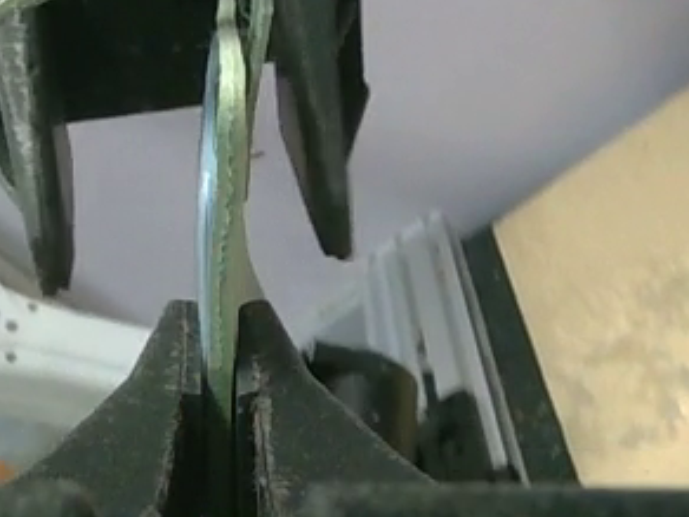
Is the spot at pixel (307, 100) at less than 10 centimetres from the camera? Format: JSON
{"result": false}

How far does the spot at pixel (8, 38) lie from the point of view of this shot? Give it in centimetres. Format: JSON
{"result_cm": 16.4}

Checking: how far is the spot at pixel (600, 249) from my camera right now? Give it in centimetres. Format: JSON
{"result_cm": 64.7}

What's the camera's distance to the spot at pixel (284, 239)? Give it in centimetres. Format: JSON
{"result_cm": 80.3}

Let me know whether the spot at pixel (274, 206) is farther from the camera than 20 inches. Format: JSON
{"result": true}

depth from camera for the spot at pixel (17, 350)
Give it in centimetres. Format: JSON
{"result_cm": 46.6}

